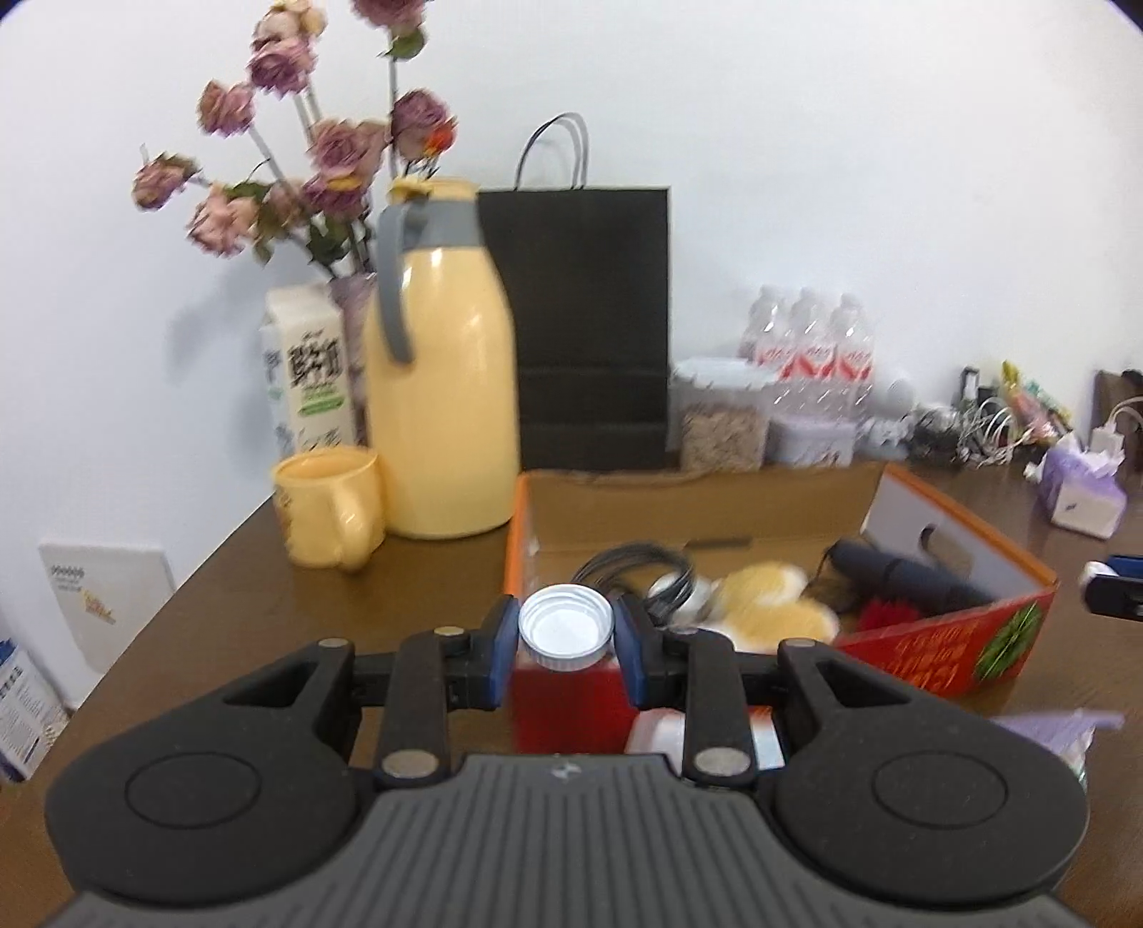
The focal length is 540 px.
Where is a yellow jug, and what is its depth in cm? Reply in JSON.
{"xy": [443, 399], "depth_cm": 43.2}
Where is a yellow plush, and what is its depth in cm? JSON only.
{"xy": [769, 599], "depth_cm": 26.9}
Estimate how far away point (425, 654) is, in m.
0.092
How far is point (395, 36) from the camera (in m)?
0.326
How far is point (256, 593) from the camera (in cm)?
37.2
